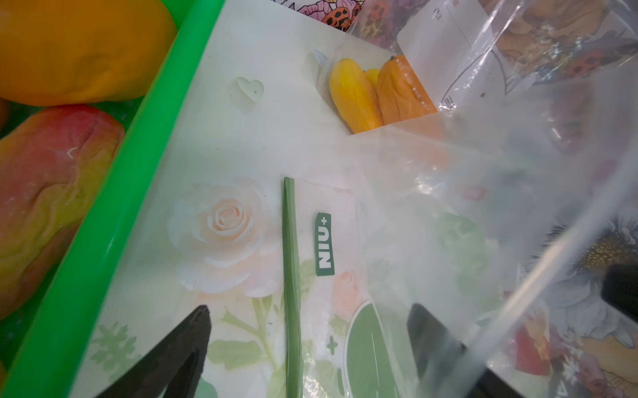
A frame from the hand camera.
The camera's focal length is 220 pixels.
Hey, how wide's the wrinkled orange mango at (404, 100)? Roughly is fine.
about 5 cm
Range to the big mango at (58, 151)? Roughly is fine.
about 13 cm
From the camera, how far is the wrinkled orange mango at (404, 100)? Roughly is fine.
about 28 cm
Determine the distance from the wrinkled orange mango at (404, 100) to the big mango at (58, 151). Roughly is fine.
about 31 cm
